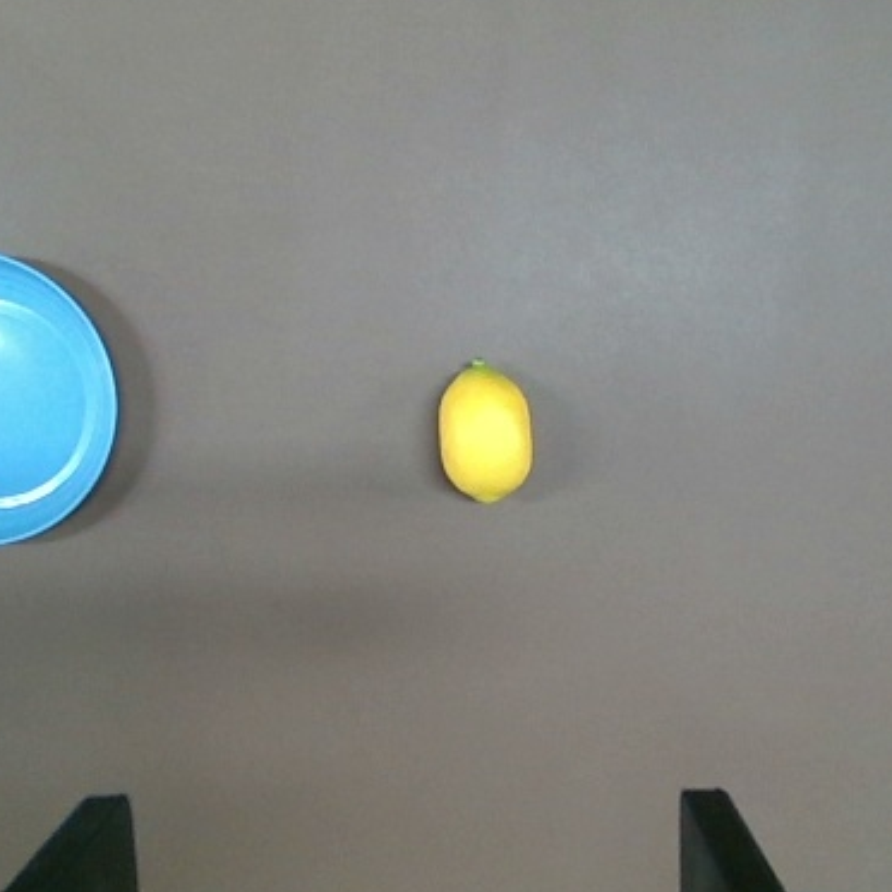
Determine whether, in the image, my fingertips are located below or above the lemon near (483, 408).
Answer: In the image, the fingertips are below the lemon near (483, 408).
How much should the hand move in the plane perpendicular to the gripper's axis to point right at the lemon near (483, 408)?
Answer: You'd go 2 cm to the right and 5 cm up.
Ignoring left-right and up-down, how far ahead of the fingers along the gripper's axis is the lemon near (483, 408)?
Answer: The lemon near (483, 408): 42 cm.
